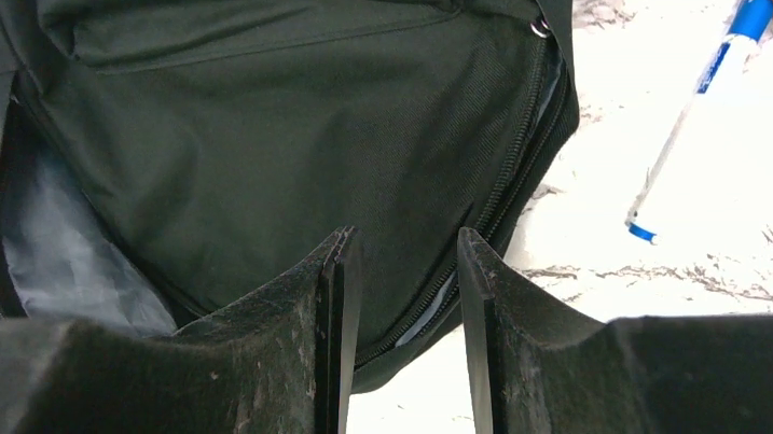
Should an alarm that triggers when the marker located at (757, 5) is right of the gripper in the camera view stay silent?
no
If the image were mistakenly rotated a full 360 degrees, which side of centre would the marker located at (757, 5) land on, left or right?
right
